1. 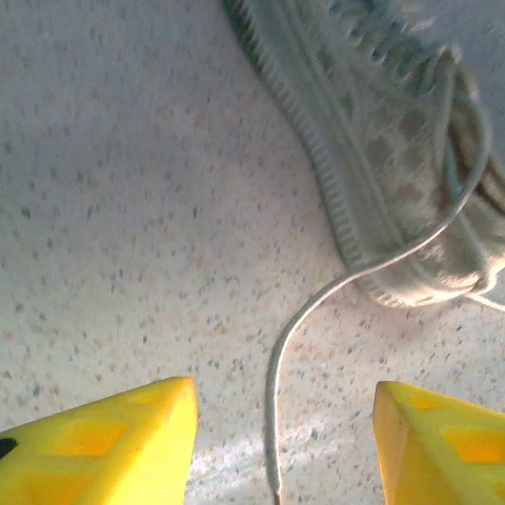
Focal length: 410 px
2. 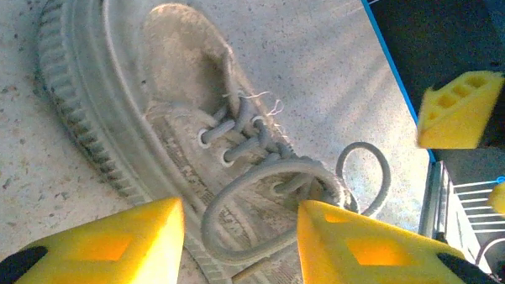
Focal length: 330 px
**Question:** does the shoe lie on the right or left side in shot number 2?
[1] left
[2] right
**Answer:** 1

